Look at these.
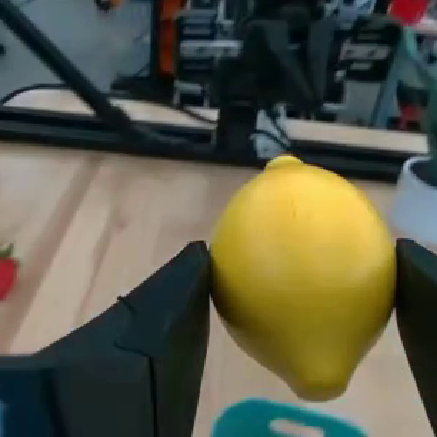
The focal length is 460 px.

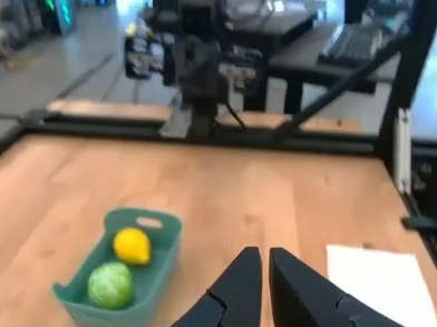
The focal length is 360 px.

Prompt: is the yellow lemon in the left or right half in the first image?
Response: right

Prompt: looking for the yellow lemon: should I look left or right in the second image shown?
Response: left

